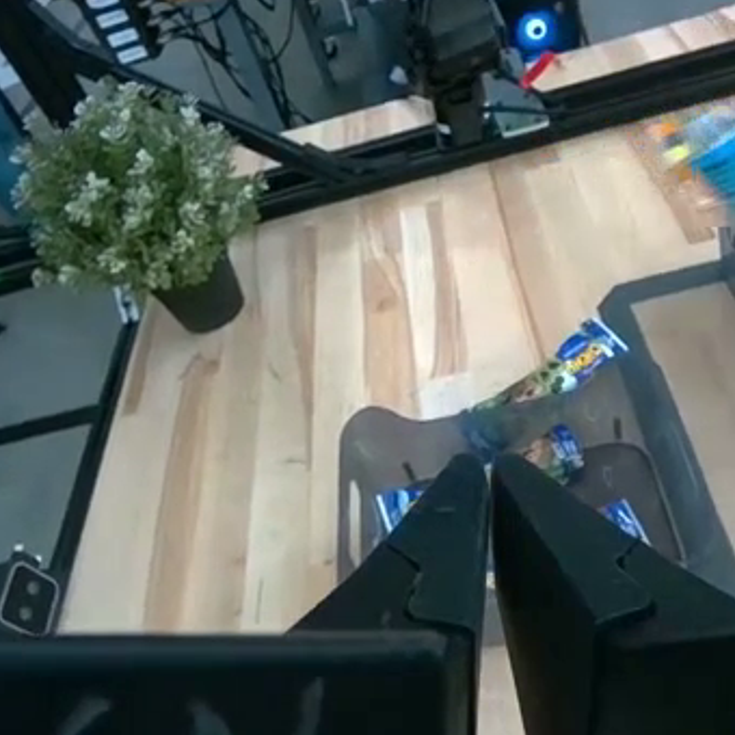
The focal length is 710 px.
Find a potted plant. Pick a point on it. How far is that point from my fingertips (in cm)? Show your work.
Where the fingertips would meet: pixel (499, 487), depth ≈ 10.9 cm
Potted plant: pixel (130, 193), depth ≈ 51.0 cm
Forward = object depth - fingertip depth = 51.0 - 10.9 = 40.1 cm
Right of the fingertips ≈ -22.9 cm
Down from the fingertips ≈ -14.5 cm
Total distance = sqrt(forward^2 + right^2 + down^2) = sqrt(40.1^2 + (-22.9)^2 + (-14.5)^2) = 48.4 cm
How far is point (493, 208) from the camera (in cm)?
68.2
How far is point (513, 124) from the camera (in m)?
0.73
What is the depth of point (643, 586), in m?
0.07
